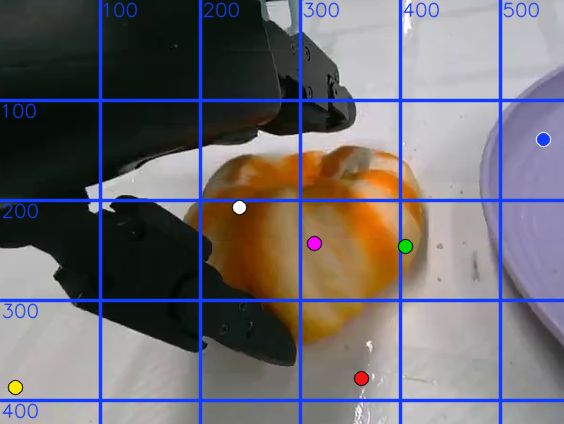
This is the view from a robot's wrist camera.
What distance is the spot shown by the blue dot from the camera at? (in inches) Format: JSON {"value_in": 6.2}
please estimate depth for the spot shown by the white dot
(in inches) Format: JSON {"value_in": 5.6}
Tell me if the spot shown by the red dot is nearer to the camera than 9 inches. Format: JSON {"value": true}
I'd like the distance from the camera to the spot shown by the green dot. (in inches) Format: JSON {"value_in": 5.5}
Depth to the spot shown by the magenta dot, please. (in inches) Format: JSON {"value_in": 5.1}
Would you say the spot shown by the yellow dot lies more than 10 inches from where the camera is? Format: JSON {"value": false}
